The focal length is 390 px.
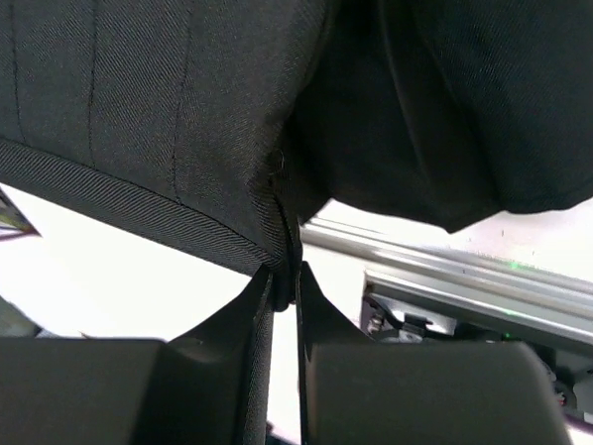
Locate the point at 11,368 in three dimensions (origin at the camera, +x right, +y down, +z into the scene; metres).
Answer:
(-0.024, 0.012, 0.033)

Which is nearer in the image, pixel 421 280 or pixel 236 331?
pixel 236 331

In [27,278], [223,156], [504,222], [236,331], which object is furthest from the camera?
[27,278]

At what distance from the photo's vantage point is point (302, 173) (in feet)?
0.687

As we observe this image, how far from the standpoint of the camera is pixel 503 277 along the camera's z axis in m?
0.230

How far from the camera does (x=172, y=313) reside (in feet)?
1.629

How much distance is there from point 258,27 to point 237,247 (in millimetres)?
79

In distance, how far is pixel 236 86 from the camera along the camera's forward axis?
13.5cm

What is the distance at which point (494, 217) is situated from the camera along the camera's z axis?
7.89 inches

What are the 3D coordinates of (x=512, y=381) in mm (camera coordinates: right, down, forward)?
(18, 13, 32)

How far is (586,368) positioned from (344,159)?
213 millimetres

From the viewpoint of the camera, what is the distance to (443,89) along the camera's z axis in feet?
0.494

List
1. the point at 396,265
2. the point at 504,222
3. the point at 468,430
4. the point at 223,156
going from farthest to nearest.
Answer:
the point at 396,265
the point at 504,222
the point at 223,156
the point at 468,430

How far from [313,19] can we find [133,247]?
1.118ft

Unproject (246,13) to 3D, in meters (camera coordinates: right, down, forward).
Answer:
(-0.016, -0.068, 0.126)

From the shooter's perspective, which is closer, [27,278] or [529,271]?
[529,271]

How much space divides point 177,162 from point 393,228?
13.6 cm

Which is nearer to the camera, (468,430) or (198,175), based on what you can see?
(468,430)

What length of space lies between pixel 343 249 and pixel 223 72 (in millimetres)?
163

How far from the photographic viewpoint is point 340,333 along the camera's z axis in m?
0.081

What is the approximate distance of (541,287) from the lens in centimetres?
22.4

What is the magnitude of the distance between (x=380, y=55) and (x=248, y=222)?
85 millimetres

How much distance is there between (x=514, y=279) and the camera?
228 mm
